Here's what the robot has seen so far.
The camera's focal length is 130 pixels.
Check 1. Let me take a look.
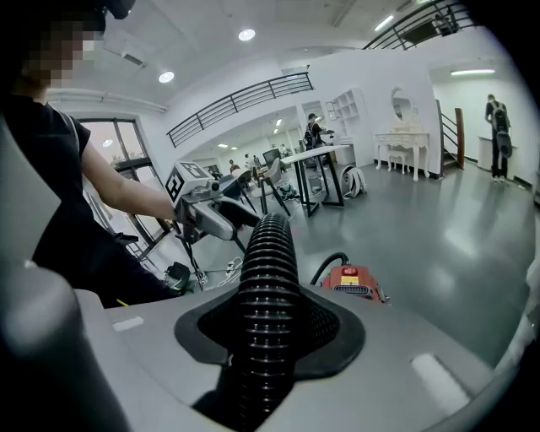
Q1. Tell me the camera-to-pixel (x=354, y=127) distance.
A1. 2.51 m

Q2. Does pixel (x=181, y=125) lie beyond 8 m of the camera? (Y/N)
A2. N

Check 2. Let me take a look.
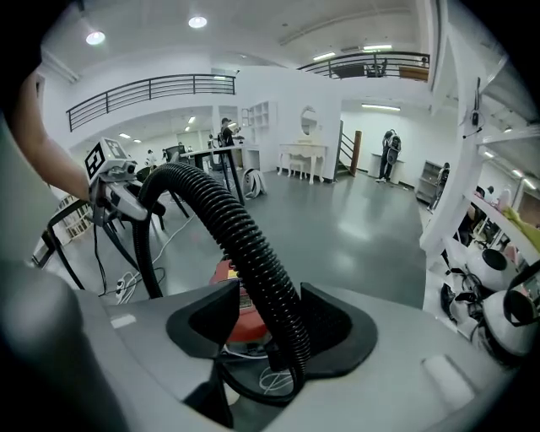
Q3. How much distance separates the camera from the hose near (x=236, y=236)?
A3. 0.09 m

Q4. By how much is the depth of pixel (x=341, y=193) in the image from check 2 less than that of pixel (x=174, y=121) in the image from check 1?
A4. 1.40 m

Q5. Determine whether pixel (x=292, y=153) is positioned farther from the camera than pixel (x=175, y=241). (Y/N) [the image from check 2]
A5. Y

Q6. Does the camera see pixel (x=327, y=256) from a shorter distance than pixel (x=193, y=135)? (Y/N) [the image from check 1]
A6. Y

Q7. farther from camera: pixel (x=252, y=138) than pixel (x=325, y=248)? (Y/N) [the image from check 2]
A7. Y

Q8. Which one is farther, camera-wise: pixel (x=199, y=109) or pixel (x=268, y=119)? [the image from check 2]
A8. Pixel (x=199, y=109)

